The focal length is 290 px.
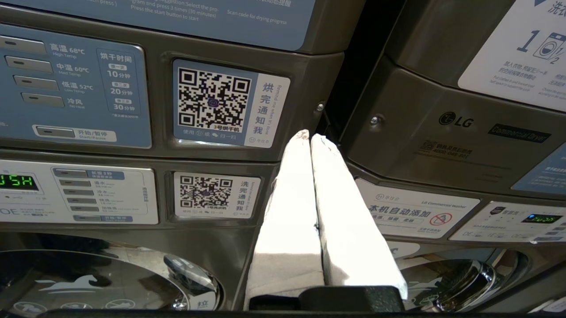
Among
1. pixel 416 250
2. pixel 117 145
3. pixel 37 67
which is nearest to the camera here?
pixel 37 67

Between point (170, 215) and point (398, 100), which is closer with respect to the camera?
point (398, 100)

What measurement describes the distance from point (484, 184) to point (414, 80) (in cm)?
20.3

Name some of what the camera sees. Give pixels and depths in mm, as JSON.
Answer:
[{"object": "chrome washer door", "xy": [110, 282], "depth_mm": 525}]

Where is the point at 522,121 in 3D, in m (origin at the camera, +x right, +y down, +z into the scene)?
(0.252, -0.044, 0.309)

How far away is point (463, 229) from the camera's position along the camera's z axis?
18.43 inches

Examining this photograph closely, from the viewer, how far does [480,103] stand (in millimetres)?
290

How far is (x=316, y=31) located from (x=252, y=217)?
26.2 cm

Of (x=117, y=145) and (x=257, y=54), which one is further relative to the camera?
(x=117, y=145)

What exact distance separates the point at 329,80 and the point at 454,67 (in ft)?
0.368

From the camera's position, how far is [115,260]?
0.466 metres

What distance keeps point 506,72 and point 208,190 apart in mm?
326

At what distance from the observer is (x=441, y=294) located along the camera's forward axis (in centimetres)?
75.4

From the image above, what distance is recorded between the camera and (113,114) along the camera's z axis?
0.832 feet

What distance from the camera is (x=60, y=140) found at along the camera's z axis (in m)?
0.265

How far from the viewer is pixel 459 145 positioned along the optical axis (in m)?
0.331

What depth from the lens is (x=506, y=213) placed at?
1.453ft

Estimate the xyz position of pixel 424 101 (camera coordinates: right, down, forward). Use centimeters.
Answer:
(13.8, -6.1, 29.0)
